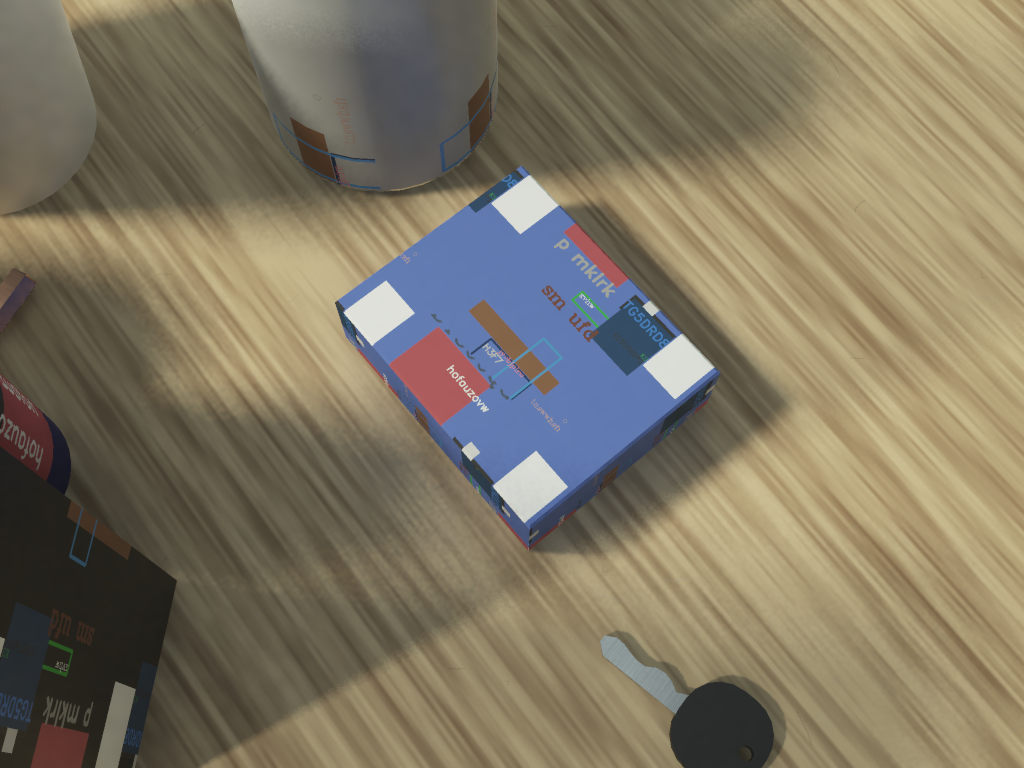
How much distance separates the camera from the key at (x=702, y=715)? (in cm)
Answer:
32
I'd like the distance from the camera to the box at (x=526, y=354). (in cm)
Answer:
34
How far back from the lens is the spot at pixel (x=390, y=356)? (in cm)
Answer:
33
